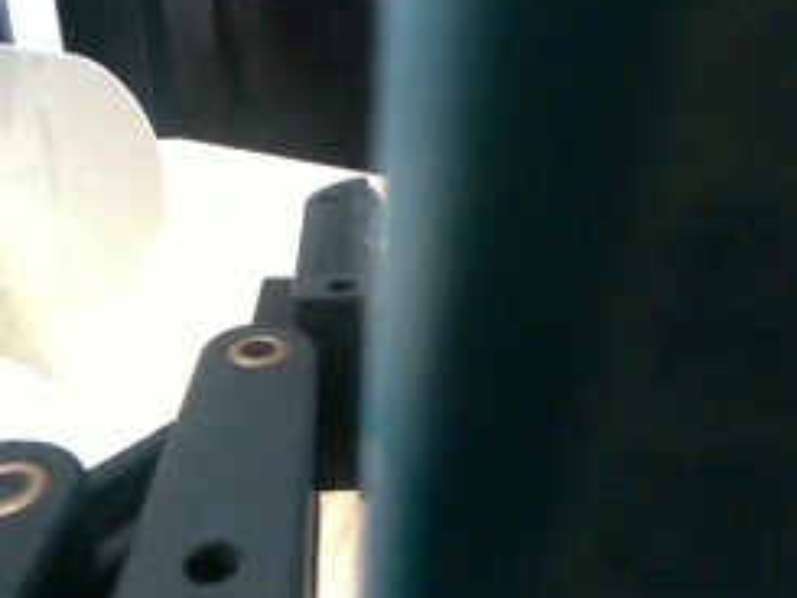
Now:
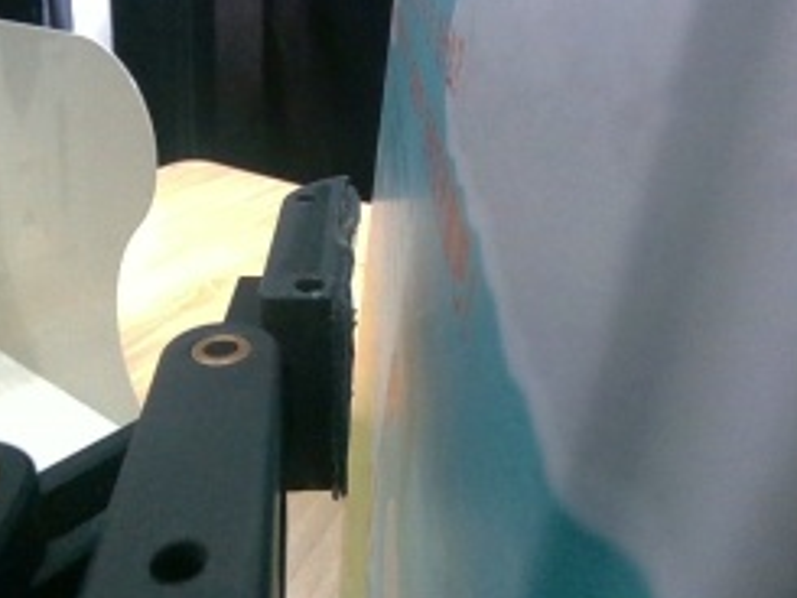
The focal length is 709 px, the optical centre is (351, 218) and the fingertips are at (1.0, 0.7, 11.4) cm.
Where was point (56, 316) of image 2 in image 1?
[65, 322]
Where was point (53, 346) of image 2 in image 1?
[64, 350]
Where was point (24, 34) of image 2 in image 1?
[2, 52]
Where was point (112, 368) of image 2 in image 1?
[129, 368]
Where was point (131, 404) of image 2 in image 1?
[153, 405]
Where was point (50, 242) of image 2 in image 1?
[53, 252]
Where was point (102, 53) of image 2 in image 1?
[89, 68]
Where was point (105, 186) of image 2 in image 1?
[107, 195]
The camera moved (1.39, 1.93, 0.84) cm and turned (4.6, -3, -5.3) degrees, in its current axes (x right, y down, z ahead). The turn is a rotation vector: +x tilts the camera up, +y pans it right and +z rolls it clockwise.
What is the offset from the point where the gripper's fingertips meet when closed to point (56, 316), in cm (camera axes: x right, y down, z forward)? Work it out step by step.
Same point in image 1: (65, 322)
Lens distortion: small
Without the rotation = (65, 322) rotated by (-4.6, 3, 5.3) degrees = (93, 353)
Disparity in x = 93 − 56 = 37 px
Pixels from centre = 93 − 351 = -258 px
Depth = (focal length × move right − pixels from centre × move ahead) ÷ disparity = (709 × 1.39 − (-258) × 0.84) ÷ 37 = (985.51 − (-216.72)) ÷ 37 = 1202.23 ÷ 37 = 32.5 cm
Right of the camera = (x − centre x) × depth ÷ focal length = (56 − 351) × 32.5 ÷ 709 = -13.5 cm
Down from the camera = (y − centre y) × depth ÷ focal length = (316 − 218) × 32.5 ÷ 709 = 4.5 cm
From the fingertips = (right, down, depth) − fingertips = (-13.5, 4.5, 32.5) − (1.0, 0.7, 11.4) = (-14.5, 3.8, 21.1) cm
Would closing now pinch that exact spot? no
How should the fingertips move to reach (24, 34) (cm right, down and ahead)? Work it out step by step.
Same point in image 1: (2, 52)
Lens distortion: small
Without the rotation = (2, 52) rotated by (-4.6, 3, 5.3) degrees = (66, 86)
Disparity in y = 86 − 34 = 52 px
Pixels from centre = 86 − 218 = -132 px
Depth = (focal length × move down − pixels from centre × move ahead) ÷ disparity = (709 × 1.93 − (-132) × 0.84) ÷ 52 = (1368.37 − (-110.88)) ÷ 52 = 1479.25 ÷ 52 = 28.4 cm
Right of the camera ≈ -13.3 cm
Down from the camera ≈ -7.5 cm
From the fingertips = (right, down, depth) − fingertips = (-13.3, -7.5, 28.4) − (1.0, 0.7, 11.4) = (-14.3, -8.2, 17.0) cm
Would closing now pinch that exact spot? no
